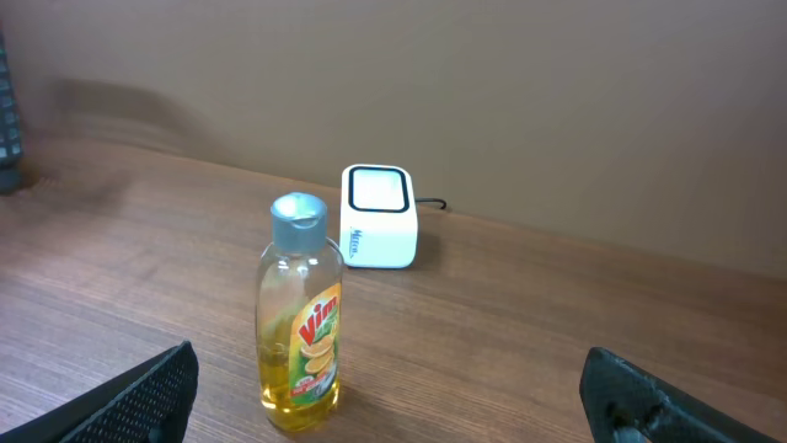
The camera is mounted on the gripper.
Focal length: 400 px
Question: Pick whichever of the bottle at (299,275) and the white barcode scanner is closer to the fingertips. Reply in plain English.
Answer: That's the bottle.

